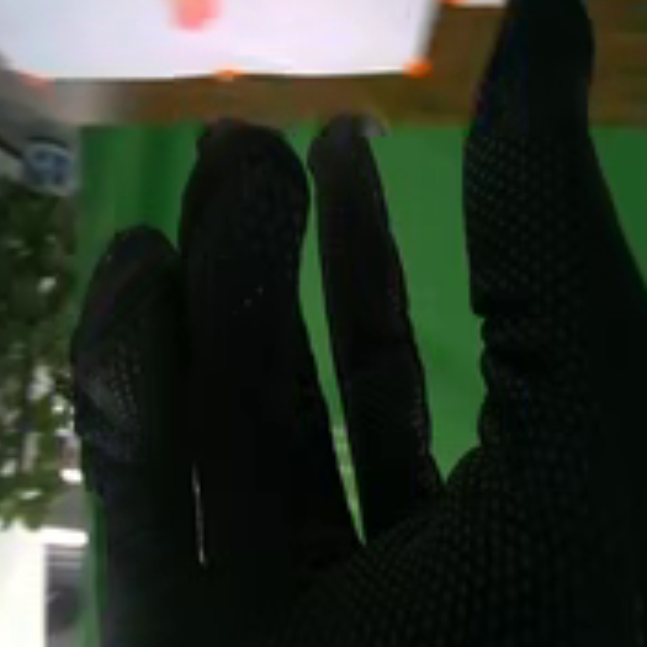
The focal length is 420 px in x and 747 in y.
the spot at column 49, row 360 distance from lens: 2601 millimeters
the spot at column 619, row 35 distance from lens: 264 millimeters
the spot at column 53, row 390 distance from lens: 2671 millimeters
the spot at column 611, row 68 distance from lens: 290 millimeters
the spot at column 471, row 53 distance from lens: 280 millimeters
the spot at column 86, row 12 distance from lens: 246 millimeters
